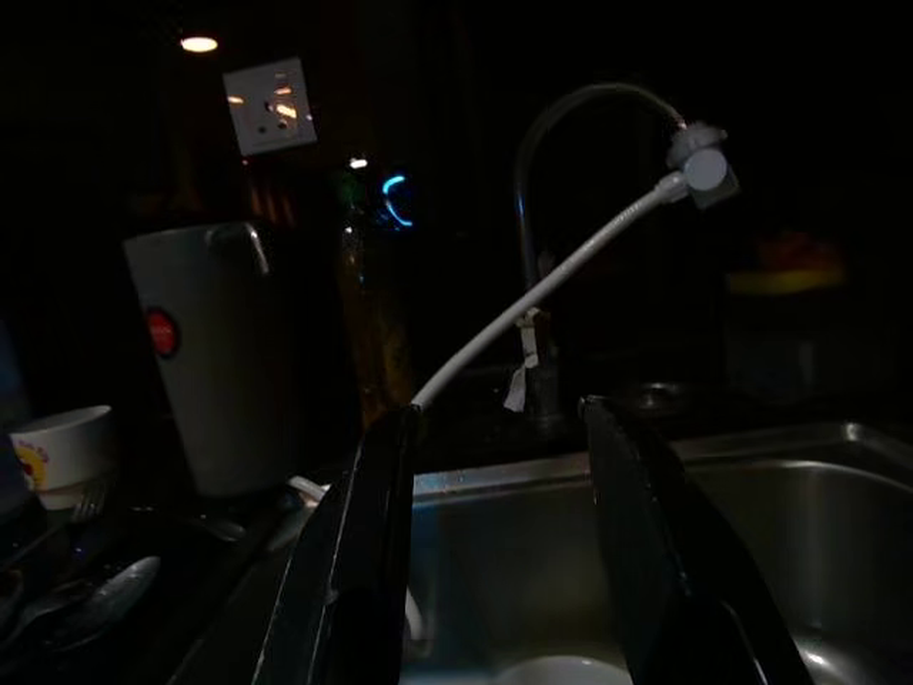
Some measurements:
**How far does the grey canister lie from the point of view of this shot?
A. 0.503 meters
B. 1.701 meters
C. 0.273 meters
D. 0.925 meters**
A.

**Width of the grey canister please.
A. 0.245 meters
B. 0.058 meters
C. 0.119 meters
D. 0.501 meters**
C.

**how long is the thing, the grey canister
A. 0.164 meters
B. 0.347 meters
C. 0.239 meters**
C.

